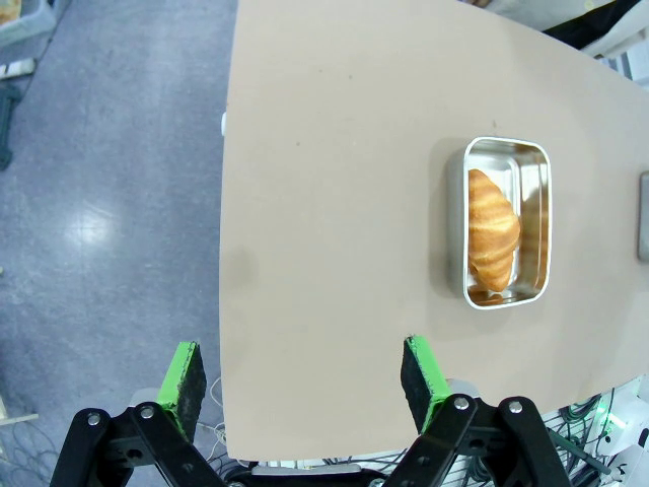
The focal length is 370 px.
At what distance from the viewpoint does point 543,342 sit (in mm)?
461

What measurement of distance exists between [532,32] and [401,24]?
22.0 centimetres

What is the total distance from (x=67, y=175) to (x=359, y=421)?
4.347 feet

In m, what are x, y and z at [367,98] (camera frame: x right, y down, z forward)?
(0.055, -0.167, 0.378)

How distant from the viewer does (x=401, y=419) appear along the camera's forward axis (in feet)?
1.431

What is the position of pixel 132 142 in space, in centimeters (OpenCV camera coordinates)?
(-66.5, -39.1, 117.4)

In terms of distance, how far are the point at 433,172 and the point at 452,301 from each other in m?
0.156

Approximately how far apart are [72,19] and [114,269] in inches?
41.91

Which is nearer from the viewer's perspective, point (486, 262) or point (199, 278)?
point (486, 262)

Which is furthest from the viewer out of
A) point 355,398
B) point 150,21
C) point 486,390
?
point 150,21

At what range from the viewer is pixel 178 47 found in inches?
45.41

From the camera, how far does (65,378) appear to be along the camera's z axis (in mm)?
1232

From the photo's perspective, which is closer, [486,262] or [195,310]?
[486,262]

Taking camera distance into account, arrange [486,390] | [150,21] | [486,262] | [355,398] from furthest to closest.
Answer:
[150,21] → [486,390] → [355,398] → [486,262]

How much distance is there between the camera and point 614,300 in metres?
0.485

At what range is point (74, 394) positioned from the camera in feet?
4.082

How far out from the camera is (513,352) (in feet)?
1.488

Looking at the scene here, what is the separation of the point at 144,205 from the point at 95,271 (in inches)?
12.54

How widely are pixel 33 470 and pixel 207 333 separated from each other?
4.489ft

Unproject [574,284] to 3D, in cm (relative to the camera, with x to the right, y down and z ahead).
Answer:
(38.7, 5.0, 45.9)

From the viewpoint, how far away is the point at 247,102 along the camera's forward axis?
1.177ft

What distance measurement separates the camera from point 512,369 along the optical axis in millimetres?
458
